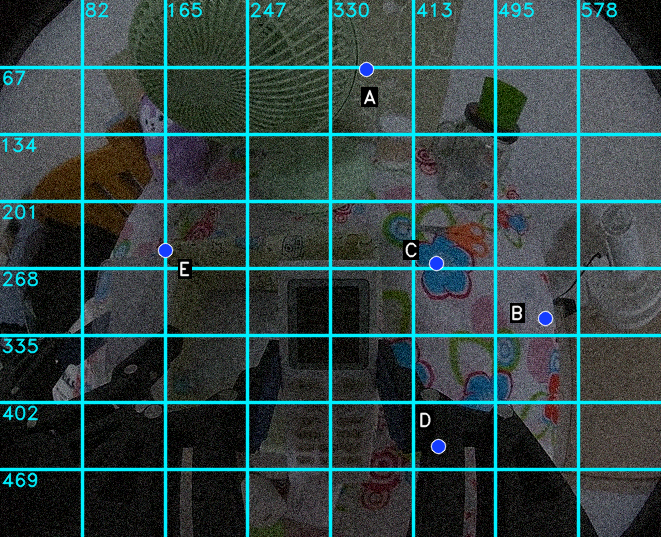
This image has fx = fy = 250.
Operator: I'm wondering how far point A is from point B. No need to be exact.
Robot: Straight line: 42 cm.
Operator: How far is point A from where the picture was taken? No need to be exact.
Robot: Roughly 27 cm.
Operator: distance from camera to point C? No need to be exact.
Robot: Approximately 28 cm.
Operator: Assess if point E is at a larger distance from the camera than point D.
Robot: yes
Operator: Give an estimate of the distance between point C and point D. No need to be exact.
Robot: I get 26 cm.
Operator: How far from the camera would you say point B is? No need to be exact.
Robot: 24 cm, roughly.
